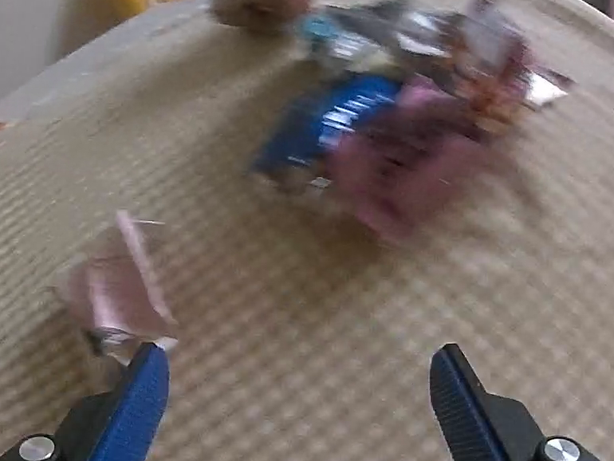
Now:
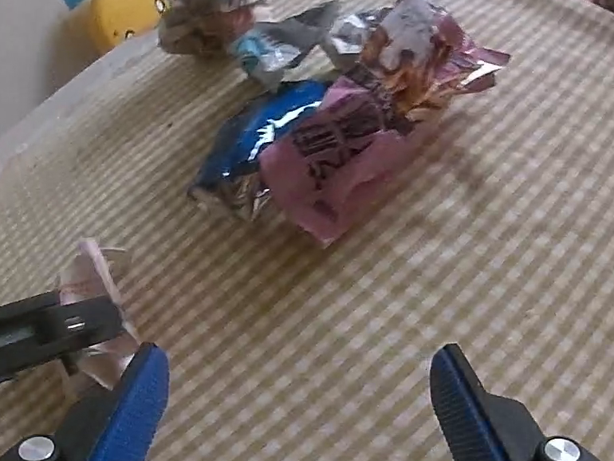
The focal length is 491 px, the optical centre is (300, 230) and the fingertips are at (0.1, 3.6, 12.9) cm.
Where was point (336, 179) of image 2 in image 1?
[405, 178]
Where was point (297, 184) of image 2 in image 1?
[364, 179]
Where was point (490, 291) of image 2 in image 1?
[540, 308]
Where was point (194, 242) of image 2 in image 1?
[239, 224]
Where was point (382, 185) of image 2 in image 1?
[442, 190]
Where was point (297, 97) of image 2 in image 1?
[360, 89]
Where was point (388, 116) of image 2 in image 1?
[466, 124]
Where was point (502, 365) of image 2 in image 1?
[548, 381]
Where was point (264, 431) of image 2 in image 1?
[307, 429]
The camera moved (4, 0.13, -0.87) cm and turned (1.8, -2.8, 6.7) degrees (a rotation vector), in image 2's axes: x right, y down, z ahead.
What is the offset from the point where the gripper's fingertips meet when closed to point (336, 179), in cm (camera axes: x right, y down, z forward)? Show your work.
Match in image 1: (405, 178)
Lens distortion: small
Corrected for the turn = (405, 178) rotated by (-1.8, 2.8, -6.7) degrees = (424, 180)
Shift in x = 424 - 336 = 88 px
Pixels from centre = 424 - 300 = 124 px
Depth = (focal length * move right - pixels from centre * move ahead) / shift = (491 * 4 - 124 * (-0.87)) / 88 = (1964 - (-107.88)) / 88 = 2071.88 / 88 = 23.5 cm
Right of the camera = (x - centre x) * depth / focal length = (336 - 300) * 23.5 / 491 = 1.7 cm
Down from the camera = (y - centre y) * depth / focal length = (179 - 230) * 23.5 / 491 = -2.4 cm
From the fingertips = (right, down, depth) - fingertips = (1.7, -2.4, 23.5) - (0.1, 3.6, 12.9) = (1.6, -6.0, 10.6) cm
Would the fingertips close on that exact spot? no
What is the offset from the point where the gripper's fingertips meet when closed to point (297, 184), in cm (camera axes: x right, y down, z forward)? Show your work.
Match in image 1: (364, 179)
Lens distortion: small
Corrected for the turn = (364, 179) rotated by (-1.8, 2.8, -6.7) degrees = (383, 186)
Shift in x = 383 - 297 = 86 px
Pixels from centre = 383 - 300 = 83 px
Depth = (focal length * move right - pixels from centre * move ahead) / shift = (491 * 4 - 83 * (-0.87)) / 86 = (1964 - (-72.21)) / 86 = 2036.21 / 86 = 23.7 cm
Right of the camera = (x - centre x) * depth / focal length = (297 - 300) * 23.7 / 491 = -0.1 cm
Down from the camera = (y - centre y) * depth / focal length = (184 - 230) * 23.7 / 491 = -2.2 cm
From the fingertips = (right, down, depth) - fingertips = (-0.1, -2.2, 23.7) - (0.1, 3.6, 12.9) = (-0.2, -5.8, 10.8) cm
Would the fingertips close on that exact spot? no
